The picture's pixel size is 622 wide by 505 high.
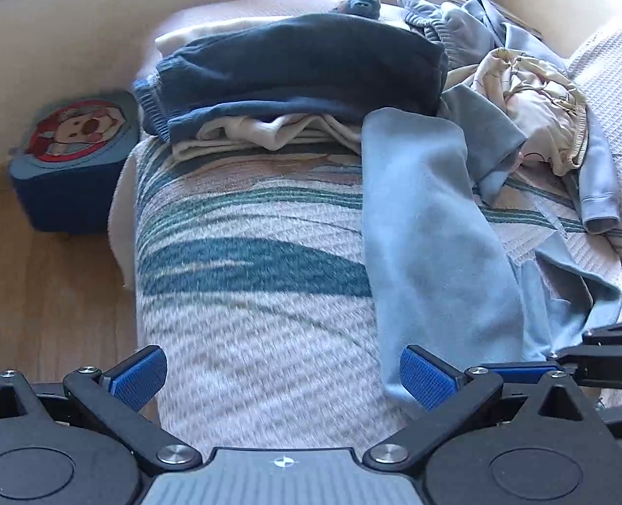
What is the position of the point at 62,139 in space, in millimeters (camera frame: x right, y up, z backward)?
(-448, 212, -527)

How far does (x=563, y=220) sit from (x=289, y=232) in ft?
1.240

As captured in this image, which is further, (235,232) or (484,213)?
(484,213)

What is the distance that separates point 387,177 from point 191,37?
0.258 metres

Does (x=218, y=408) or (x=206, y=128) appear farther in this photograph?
(x=206, y=128)

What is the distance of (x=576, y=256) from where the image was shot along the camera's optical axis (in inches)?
14.48

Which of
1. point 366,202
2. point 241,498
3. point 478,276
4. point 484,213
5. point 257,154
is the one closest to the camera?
point 241,498

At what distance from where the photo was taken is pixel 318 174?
32.9cm

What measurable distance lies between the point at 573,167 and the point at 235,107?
44.6 centimetres

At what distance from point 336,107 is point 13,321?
0.700 meters

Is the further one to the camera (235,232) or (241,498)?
(235,232)

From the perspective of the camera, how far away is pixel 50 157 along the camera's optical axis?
0.496m

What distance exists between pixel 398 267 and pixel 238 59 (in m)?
0.253

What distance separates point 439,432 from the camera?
0.215 ft

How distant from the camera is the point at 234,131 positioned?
301 millimetres

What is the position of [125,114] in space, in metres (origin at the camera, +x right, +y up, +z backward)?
(-0.351, 0.270, -0.596)

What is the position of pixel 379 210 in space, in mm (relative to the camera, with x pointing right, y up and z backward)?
(51, 31, -267)

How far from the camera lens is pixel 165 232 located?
10.78 inches

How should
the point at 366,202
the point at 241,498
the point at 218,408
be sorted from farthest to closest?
the point at 366,202 → the point at 218,408 → the point at 241,498

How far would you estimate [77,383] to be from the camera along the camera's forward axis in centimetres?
7.7

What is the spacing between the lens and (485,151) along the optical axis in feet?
1.215

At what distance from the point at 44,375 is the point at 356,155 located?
62.9 centimetres

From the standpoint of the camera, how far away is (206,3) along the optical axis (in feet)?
1.826
